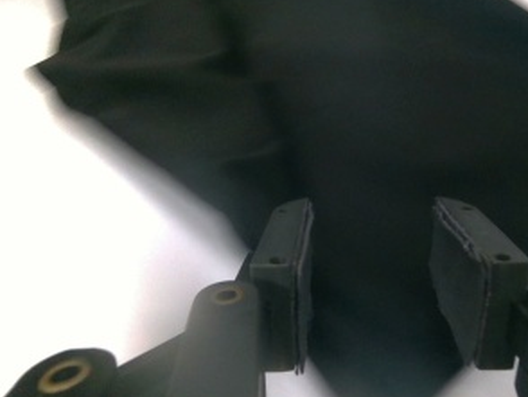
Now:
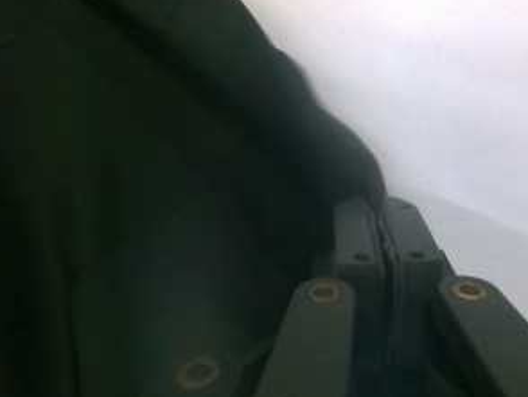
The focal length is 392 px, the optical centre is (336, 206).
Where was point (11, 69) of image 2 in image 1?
[207, 21]
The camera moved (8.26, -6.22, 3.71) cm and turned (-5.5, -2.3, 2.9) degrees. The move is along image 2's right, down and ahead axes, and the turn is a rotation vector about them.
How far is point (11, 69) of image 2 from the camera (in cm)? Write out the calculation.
In image 1: (207, 21)
Lens distortion: small
With the camera's turn undone = (207, 21) rotated by (5.5, 2.3, -2.9) degrees = (208, -18)
Shift in x = 208 - 11 = 197 px
Pixels from centre = 208 - 336 = -128 px
Depth = (focal length * move right - pixels from centre * move ahead) / shift = (392 * 8.26 - (-128) * 3.71) / 197 = (3237.92 - (-474.88)) / 197 = 3712.8 / 197 = 18.8 cm
